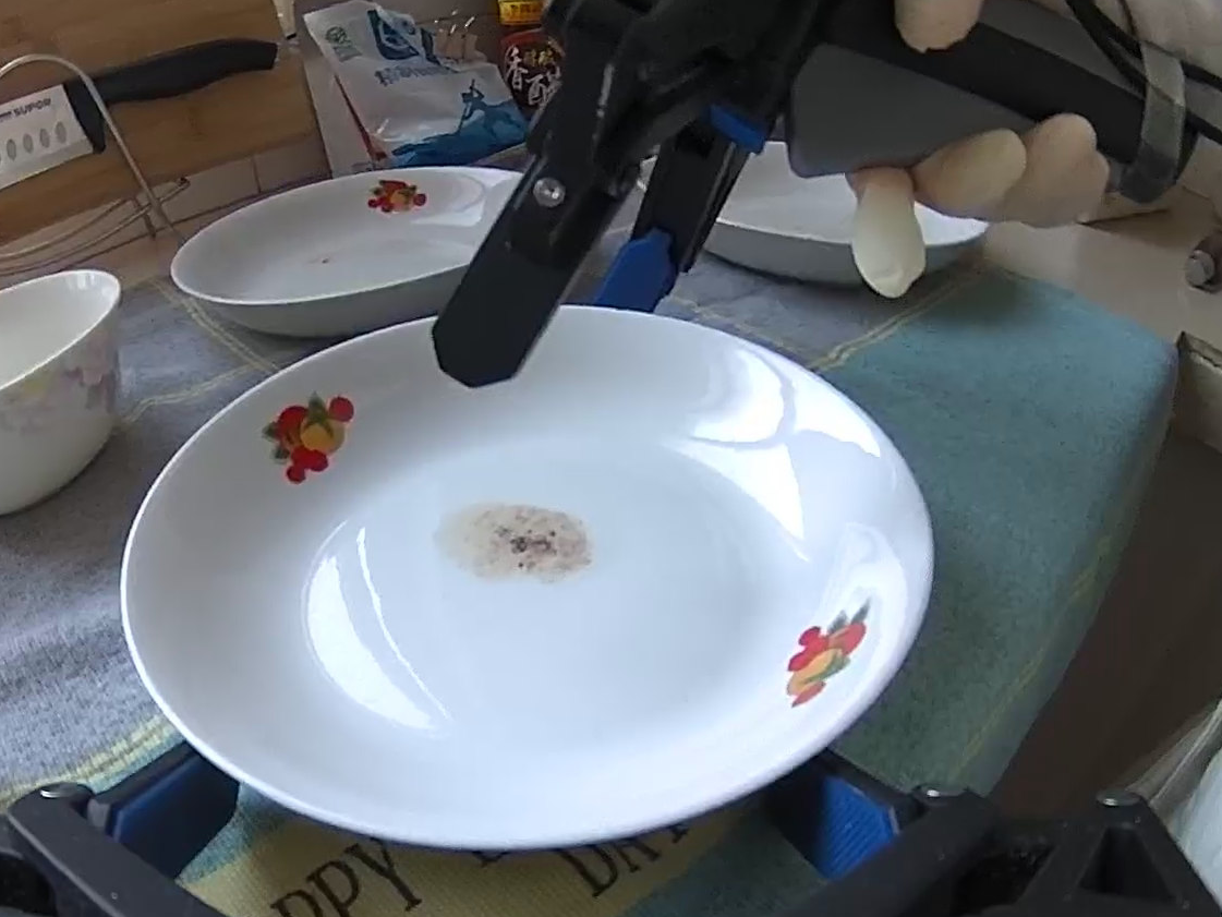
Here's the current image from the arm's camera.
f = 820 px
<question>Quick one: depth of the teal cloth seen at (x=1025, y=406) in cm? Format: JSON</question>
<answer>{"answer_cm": 25.3}</answer>
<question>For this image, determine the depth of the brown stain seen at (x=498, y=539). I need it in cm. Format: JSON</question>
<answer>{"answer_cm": 21.0}</answer>
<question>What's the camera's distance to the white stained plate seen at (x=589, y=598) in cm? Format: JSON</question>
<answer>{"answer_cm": 19.1}</answer>
